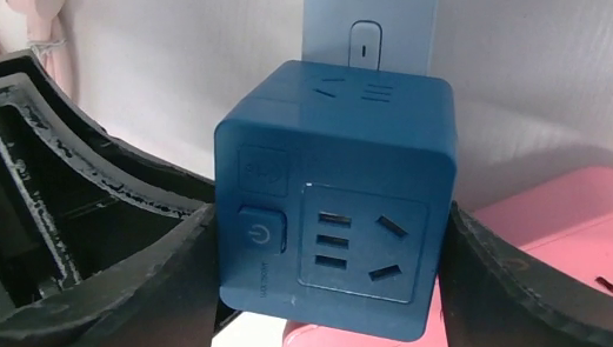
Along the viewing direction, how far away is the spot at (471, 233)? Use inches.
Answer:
Somewhere near 4.5 in.
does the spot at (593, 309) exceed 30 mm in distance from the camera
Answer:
Yep
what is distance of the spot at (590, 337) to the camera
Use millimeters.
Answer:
58 mm from the camera.
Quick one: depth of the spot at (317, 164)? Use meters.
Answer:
It's roughly 0.121 m from the lens.
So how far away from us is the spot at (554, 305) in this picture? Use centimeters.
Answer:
Estimated at 7.6 cm.
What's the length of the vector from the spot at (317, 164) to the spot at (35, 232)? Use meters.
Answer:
Close to 0.088 m.
